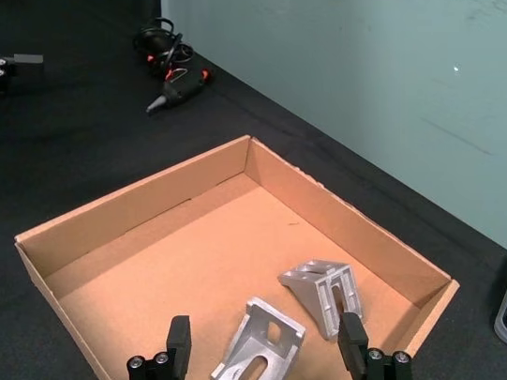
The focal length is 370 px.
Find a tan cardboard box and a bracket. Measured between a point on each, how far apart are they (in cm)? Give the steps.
Tan cardboard box: at (197, 238), depth ~ 28.6 cm
Bracket: at (314, 281), depth ~ 23.7 cm
Offset in the image plane ~ 8.3 cm
Depth offset = 28.6 - 23.7 = 4.9 cm
Straight-line distance = sqrt(offset in the image plane**2 + depth offset**2) = sqrt(8.3**2 + 4.9**2) = 9.6 cm
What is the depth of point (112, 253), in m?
0.264
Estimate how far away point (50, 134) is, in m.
0.351
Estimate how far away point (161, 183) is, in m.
0.279
